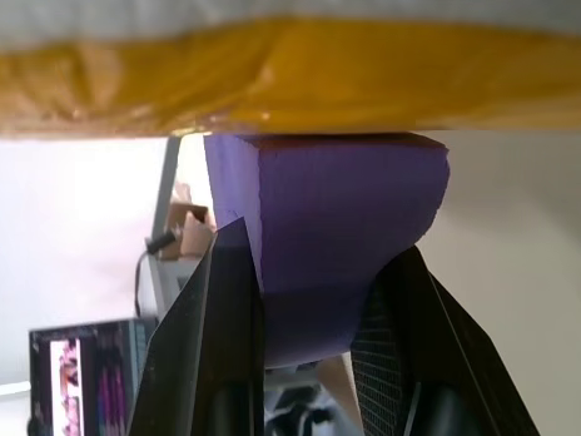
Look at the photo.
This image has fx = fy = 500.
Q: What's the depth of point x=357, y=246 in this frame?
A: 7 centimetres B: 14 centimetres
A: A
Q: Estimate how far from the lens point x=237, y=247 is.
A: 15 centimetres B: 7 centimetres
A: B
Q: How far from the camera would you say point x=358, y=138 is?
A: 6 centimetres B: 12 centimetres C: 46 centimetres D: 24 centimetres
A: A
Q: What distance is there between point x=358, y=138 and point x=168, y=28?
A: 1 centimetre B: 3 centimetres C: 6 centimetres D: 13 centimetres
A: B
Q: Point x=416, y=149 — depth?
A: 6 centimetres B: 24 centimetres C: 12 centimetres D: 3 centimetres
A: A
